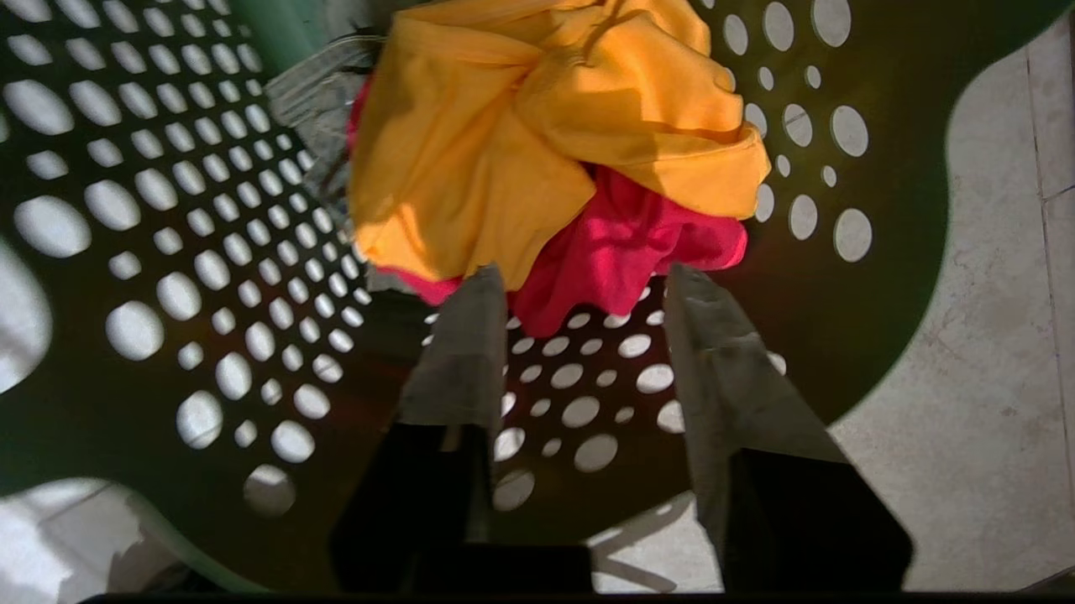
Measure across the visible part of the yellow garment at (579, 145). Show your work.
True size ≈ 20.0 cm
Edges: (356, 145), (762, 145)
Apparent size = 762 - 356 = 406 px
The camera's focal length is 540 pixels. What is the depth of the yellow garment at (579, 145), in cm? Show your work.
Depth = focal length × true size / apparent size = 540 × 20.0 / 406 = 26.6 cm
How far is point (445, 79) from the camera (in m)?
0.25
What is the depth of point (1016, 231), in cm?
58.3
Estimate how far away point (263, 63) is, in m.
0.38
